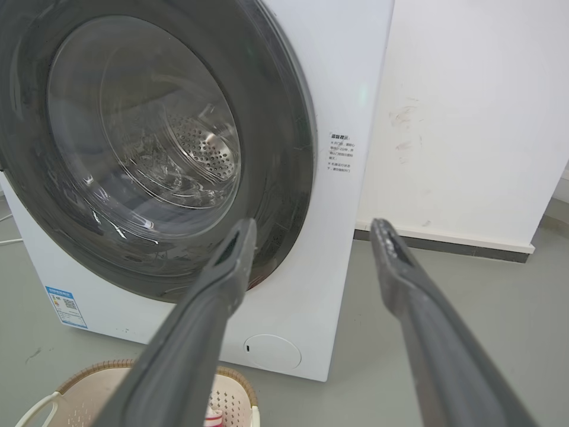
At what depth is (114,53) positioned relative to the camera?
0.402m

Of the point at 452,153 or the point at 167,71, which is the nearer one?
the point at 167,71

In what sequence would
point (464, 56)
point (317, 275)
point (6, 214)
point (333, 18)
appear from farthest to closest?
1. point (6, 214)
2. point (464, 56)
3. point (317, 275)
4. point (333, 18)

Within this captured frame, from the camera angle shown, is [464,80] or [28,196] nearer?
[28,196]

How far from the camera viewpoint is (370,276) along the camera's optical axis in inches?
36.01

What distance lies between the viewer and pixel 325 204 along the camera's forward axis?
399 mm

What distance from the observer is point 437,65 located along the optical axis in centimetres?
79.2

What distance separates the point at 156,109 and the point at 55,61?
0.134 m

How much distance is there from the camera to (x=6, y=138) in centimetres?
44.6

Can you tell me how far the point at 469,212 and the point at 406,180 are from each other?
24.9 centimetres

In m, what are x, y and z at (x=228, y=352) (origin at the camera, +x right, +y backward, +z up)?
(-0.115, -0.615, -0.286)

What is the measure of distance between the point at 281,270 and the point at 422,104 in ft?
2.324

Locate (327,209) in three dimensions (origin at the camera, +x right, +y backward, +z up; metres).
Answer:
(0.059, -0.402, 0.007)

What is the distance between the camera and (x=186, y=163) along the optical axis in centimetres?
49.2

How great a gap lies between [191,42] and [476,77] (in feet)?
2.670

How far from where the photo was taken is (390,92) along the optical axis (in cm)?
86.1

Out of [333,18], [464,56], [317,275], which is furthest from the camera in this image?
[464,56]

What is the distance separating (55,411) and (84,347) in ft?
0.908

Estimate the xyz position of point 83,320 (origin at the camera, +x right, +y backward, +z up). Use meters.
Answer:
(-0.450, -0.683, -0.240)

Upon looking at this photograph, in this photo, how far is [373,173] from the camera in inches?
38.79

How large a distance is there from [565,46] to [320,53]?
2.700ft

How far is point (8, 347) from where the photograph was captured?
2.260 feet
